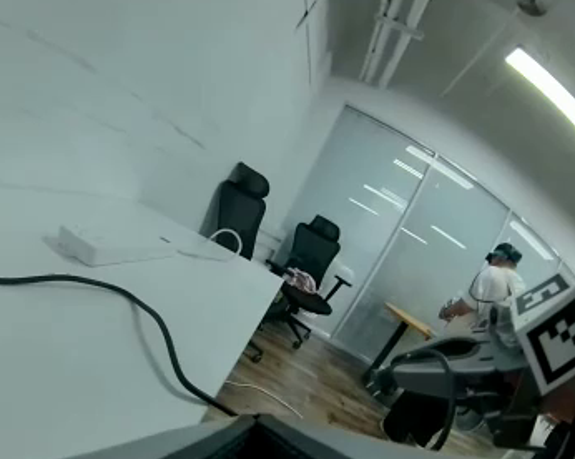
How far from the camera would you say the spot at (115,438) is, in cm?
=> The depth is 9.5 centimeters.
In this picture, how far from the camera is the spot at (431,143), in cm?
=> Maybe 264.2 centimeters.
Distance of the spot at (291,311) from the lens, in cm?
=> I'd say 236.2 centimeters.
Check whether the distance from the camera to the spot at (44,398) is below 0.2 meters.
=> yes
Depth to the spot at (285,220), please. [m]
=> Depth: 2.765 meters.
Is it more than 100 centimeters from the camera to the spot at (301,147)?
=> yes
